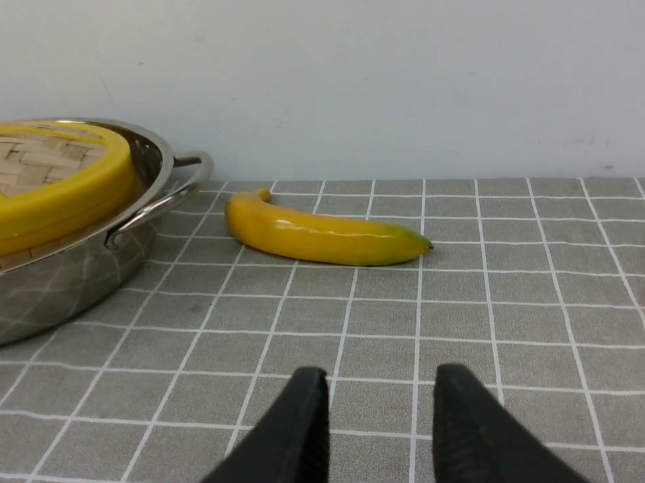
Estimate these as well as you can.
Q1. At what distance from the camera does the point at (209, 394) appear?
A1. 35.7 centimetres.

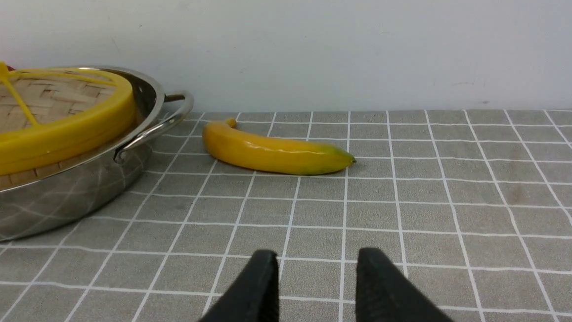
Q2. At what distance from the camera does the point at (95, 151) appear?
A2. 40.4 centimetres.

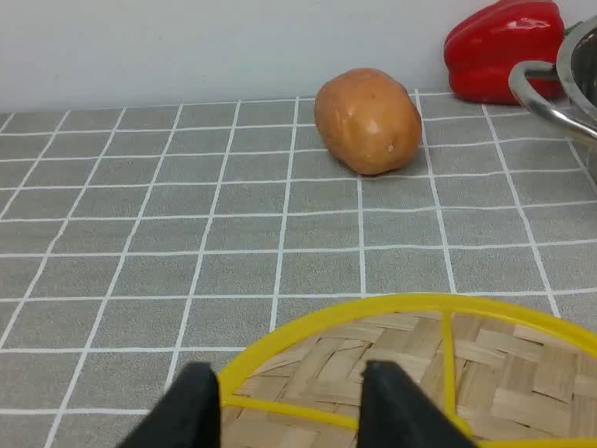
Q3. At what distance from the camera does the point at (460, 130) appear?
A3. 51.6 centimetres.

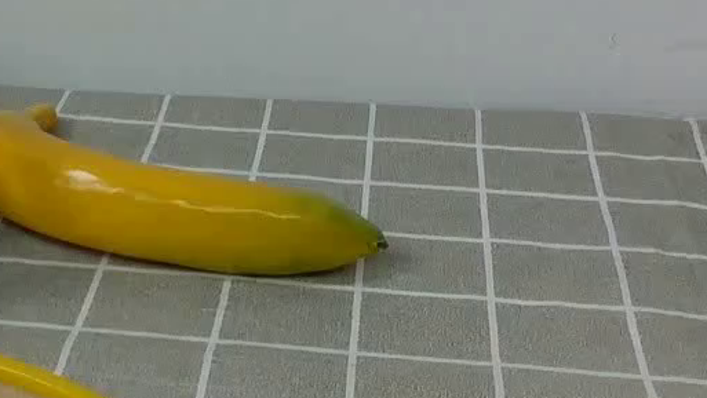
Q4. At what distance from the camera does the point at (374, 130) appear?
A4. 58.0 centimetres.

